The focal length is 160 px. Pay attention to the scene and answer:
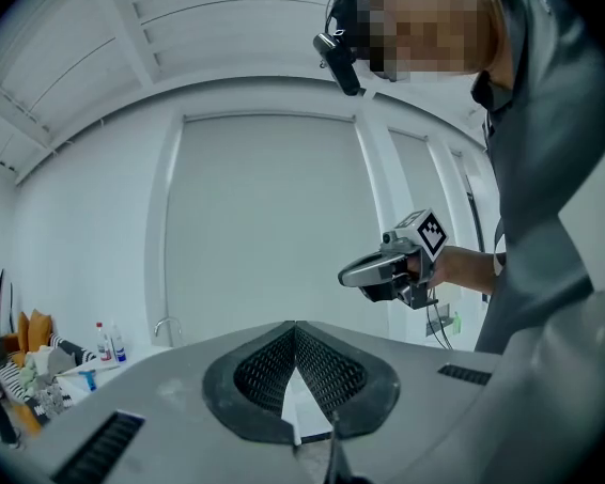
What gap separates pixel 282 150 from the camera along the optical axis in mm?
1116

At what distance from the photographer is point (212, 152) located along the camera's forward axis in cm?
101.5

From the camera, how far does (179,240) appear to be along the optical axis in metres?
0.879

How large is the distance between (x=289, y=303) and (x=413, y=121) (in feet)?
7.029

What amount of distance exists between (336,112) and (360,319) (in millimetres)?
1751

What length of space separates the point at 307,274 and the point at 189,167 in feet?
3.746

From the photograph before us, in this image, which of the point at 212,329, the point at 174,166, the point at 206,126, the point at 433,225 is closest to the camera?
the point at 433,225

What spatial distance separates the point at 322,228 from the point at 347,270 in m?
0.826

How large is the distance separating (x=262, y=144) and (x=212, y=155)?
0.387 meters

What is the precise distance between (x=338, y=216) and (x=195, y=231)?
3.159 feet

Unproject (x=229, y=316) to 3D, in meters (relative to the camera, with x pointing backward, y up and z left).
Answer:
(-0.865, -0.456, 0.439)

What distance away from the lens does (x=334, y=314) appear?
98.5cm

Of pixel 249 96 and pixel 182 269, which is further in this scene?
pixel 249 96

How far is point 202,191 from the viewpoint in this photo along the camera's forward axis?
0.958 meters

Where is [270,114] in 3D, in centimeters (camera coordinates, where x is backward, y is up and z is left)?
(-116.4, 109.9, 25.4)

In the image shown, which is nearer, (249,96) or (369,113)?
(249,96)

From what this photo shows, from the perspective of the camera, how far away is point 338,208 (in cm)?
111.3

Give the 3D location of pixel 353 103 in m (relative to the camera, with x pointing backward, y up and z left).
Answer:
(-1.173, 1.250, -0.477)

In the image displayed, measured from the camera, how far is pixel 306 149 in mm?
1155

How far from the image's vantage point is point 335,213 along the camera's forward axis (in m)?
1.103

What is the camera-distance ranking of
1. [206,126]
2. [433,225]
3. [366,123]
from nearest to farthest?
[433,225] → [206,126] → [366,123]

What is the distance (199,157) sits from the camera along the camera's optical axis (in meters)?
0.991

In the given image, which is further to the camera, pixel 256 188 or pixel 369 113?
pixel 369 113
